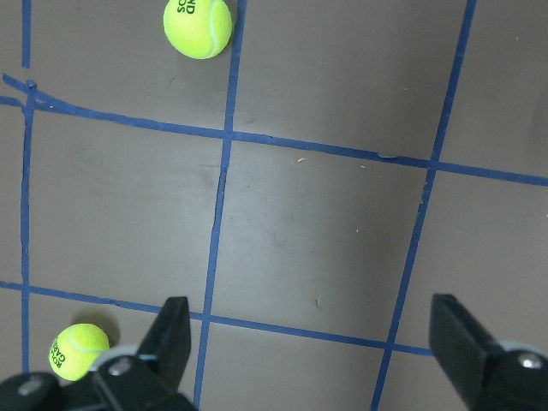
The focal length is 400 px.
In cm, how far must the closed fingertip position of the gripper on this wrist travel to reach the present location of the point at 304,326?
37.4

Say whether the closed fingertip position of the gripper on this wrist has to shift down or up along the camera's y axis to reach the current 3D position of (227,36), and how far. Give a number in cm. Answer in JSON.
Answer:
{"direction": "up", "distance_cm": 20.8}

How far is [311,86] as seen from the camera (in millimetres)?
444

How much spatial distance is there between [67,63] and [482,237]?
20.47 inches

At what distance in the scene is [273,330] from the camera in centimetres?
51.6

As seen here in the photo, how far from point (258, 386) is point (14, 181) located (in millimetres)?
403

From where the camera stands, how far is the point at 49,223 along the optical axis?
0.49 m

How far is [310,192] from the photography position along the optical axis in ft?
1.55

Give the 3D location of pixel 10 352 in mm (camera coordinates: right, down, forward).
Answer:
(-367, 201, 540)

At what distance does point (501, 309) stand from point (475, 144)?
0.693ft

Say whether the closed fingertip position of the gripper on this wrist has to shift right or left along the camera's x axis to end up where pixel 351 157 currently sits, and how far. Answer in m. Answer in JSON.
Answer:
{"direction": "right", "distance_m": 0.069}

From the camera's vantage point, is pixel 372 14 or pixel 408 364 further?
pixel 408 364

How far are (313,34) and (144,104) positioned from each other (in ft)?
0.67

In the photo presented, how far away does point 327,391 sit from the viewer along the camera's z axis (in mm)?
534

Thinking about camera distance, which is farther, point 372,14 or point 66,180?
point 66,180

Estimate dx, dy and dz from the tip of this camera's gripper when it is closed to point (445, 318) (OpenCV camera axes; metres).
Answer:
(0.042, -0.001, -0.029)

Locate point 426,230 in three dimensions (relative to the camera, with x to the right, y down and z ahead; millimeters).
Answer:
(174, 32, 477)

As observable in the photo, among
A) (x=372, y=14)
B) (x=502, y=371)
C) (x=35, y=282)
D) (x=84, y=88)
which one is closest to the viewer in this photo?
(x=502, y=371)

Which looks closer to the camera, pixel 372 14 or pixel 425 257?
pixel 372 14

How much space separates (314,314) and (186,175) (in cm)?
23.5

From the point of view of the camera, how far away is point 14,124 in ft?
1.53

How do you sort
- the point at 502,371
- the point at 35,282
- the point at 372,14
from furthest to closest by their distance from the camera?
1. the point at 35,282
2. the point at 372,14
3. the point at 502,371

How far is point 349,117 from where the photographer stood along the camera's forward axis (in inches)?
17.71

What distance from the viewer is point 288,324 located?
20.20 inches

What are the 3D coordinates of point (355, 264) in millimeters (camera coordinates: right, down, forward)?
(91, 74, 490)

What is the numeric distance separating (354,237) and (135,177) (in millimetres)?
270

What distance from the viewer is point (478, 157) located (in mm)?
454
